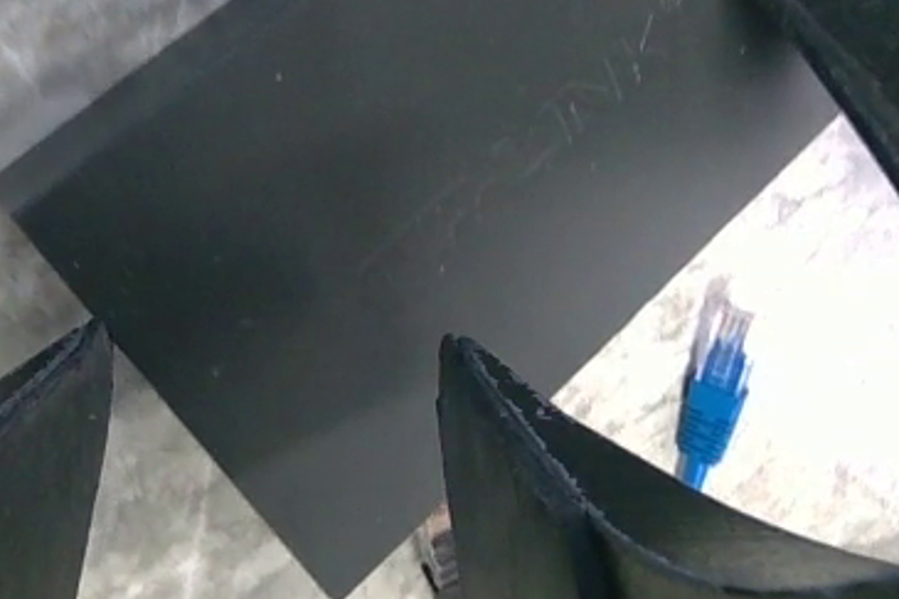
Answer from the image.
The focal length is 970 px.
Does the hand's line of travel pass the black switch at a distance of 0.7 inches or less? no
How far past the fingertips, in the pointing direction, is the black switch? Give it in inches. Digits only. 1.6
